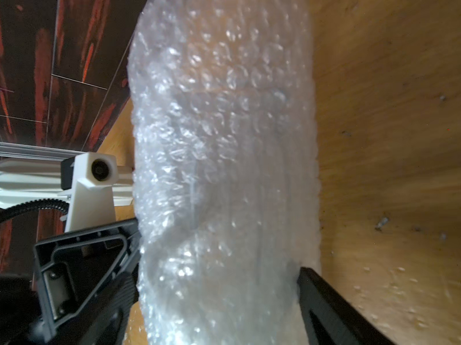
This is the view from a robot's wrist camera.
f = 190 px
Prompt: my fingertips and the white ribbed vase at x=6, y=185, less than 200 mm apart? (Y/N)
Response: N

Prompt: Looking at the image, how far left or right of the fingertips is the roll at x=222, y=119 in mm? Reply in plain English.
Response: Close to 4 mm right.

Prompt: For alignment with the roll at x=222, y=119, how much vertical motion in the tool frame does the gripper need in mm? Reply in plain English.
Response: Target offset 70 mm up.

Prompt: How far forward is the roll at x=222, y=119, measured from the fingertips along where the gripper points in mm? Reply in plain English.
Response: 19 mm.

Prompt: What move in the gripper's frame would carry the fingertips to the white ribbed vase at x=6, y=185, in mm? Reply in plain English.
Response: Move the gripper 308 mm left, 59 mm down and 185 mm forward.

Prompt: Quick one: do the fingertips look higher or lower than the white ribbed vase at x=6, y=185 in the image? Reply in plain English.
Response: In the image, the fingertips appear lower than the white ribbed vase at x=6, y=185.

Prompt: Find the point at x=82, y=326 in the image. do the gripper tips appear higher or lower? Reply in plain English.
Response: The gripper tips are higher in the image.

